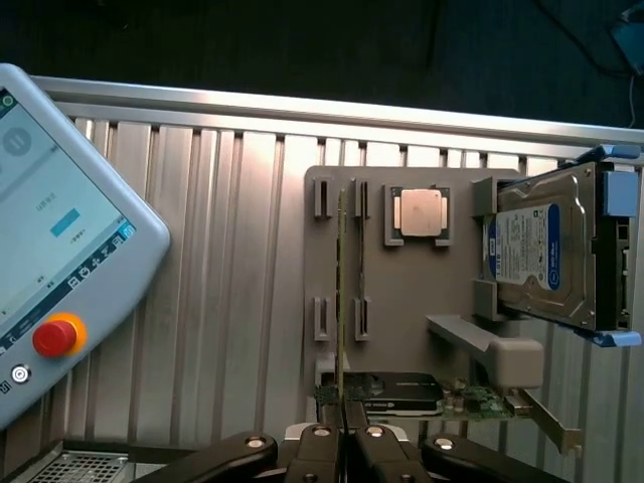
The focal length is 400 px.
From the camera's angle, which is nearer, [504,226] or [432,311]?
[504,226]

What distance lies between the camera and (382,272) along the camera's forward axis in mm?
373

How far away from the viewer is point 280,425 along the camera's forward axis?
1.234ft

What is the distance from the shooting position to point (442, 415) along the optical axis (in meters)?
0.303

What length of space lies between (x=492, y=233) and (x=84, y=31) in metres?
1.391

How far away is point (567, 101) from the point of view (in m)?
1.293

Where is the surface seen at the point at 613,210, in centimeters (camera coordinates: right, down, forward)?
(16.8, -2.0, 22.6)

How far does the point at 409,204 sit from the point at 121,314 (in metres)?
0.269

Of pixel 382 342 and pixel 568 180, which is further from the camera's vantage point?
pixel 382 342

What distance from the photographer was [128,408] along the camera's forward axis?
37.1 centimetres

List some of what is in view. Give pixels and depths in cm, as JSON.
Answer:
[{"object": "tray", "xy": [403, 301], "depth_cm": 37.4}, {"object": "drive", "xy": [544, 256], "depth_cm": 27.5}, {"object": "CPU", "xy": [420, 213], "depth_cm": 36.1}, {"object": "pendant", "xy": [61, 252], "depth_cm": 33.6}, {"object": "green card", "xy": [433, 397], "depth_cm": 30.4}]

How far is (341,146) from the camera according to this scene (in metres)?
0.384

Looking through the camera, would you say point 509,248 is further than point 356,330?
No

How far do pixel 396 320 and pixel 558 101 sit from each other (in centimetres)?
128.3

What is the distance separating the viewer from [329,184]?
0.352 meters

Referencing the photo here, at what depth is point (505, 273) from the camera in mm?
329

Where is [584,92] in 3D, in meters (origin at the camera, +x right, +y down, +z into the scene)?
(0.873, -0.512, 1.300)

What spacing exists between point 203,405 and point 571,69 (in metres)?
1.511
